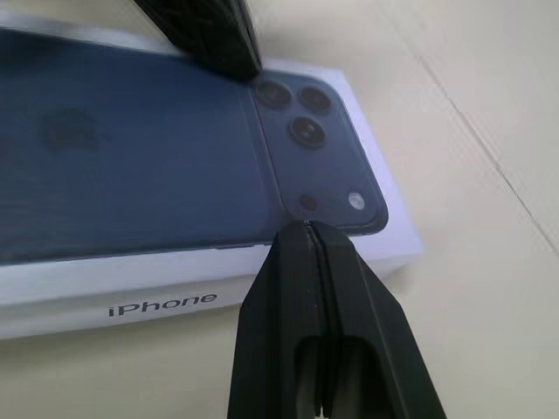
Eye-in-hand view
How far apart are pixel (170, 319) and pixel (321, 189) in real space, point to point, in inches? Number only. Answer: 2.6
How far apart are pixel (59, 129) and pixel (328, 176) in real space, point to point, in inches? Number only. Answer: 3.4
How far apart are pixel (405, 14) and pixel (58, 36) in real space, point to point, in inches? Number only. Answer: 10.2
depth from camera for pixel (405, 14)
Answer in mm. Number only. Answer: 272
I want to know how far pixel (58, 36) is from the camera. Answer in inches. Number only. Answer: 4.3
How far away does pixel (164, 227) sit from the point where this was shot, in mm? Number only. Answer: 92
